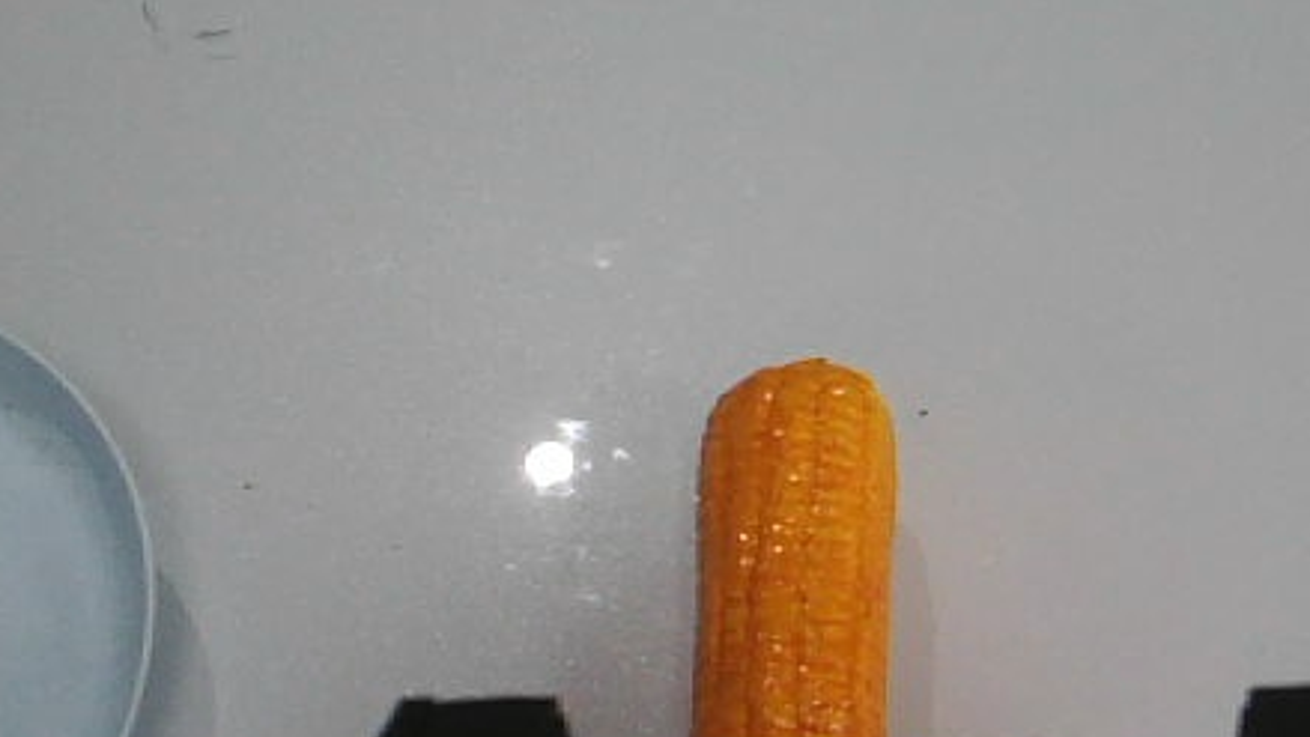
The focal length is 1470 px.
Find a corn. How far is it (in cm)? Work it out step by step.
Location: (798, 449)
Endpoints: (696, 685), (884, 690)
Size in pixels = sqrt((884 - 696)^2 + (690 - 685)^2) = 188 px
Actual size ≈ 3.7 cm
Distance = focal length * actual size / size in pixels = 1470 * 3.7 / 188 = 28.9 cm
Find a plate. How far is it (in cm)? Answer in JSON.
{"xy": [40, 598], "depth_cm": 33.4}
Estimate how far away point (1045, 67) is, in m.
0.434
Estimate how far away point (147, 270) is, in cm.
38.5
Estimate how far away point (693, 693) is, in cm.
29.4
